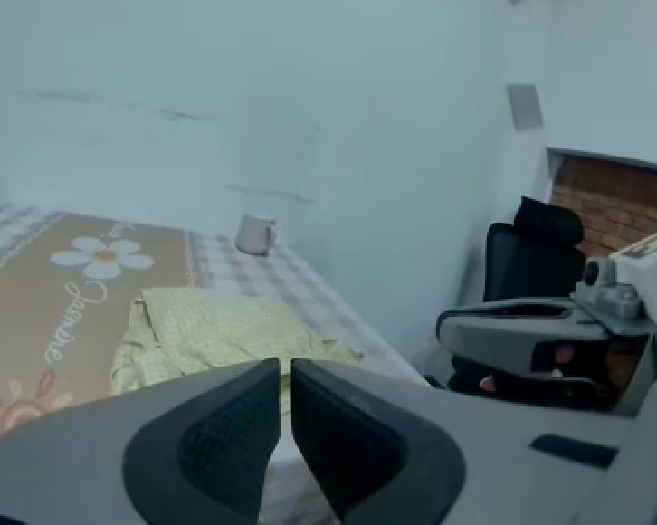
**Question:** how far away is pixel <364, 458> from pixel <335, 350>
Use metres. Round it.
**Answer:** around 0.29 metres

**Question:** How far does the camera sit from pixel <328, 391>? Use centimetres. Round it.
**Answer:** around 9 centimetres

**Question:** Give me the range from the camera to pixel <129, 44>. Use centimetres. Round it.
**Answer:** around 40 centimetres

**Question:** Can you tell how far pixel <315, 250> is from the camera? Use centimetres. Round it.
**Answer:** around 85 centimetres

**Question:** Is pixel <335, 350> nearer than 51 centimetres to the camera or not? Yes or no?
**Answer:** yes

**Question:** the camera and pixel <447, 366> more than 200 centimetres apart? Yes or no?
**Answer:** no

